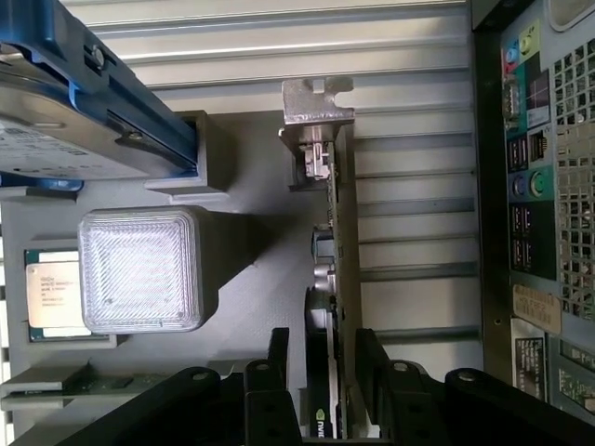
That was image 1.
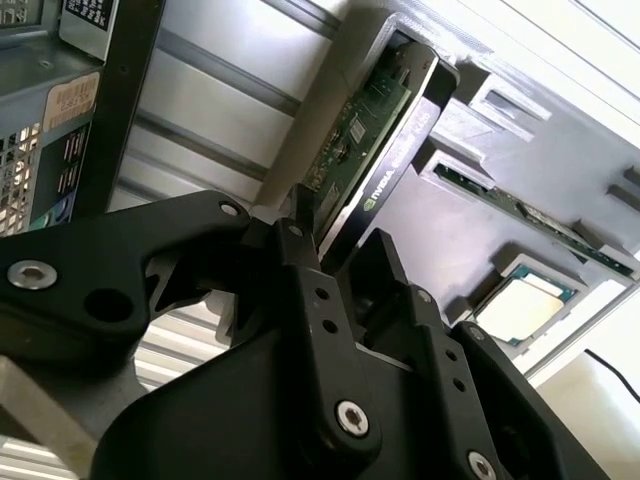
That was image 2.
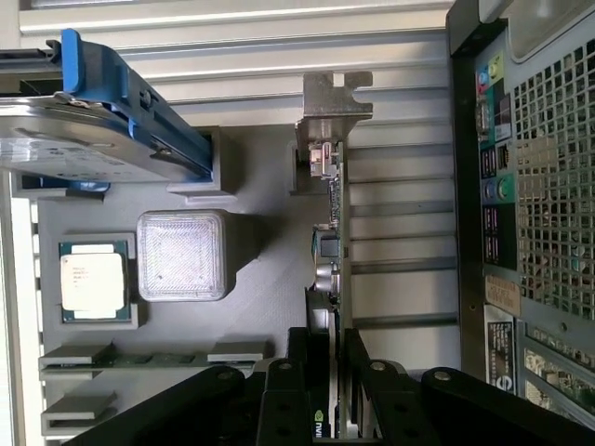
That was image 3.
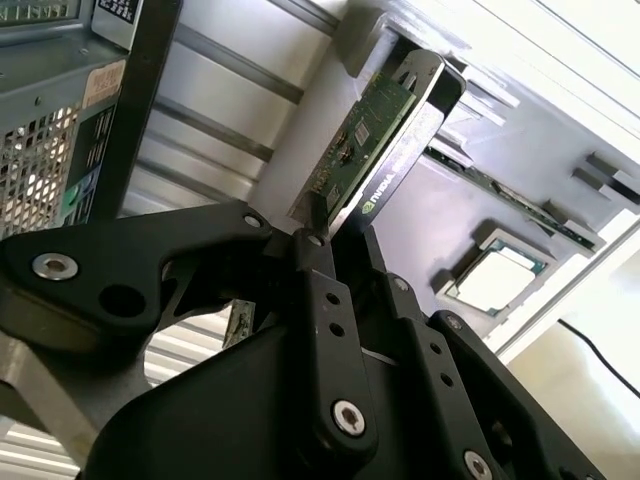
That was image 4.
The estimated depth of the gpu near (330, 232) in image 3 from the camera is 6.4 inches.
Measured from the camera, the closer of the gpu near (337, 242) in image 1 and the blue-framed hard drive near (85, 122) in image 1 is the blue-framed hard drive.
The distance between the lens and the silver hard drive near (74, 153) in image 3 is 6.2 inches.
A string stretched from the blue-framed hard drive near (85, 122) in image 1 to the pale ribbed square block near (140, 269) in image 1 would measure 2.2 inches.
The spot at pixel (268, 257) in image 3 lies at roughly 9.9 inches from the camera.
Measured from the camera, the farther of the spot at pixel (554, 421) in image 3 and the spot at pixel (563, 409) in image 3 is the spot at pixel (563, 409) in image 3.
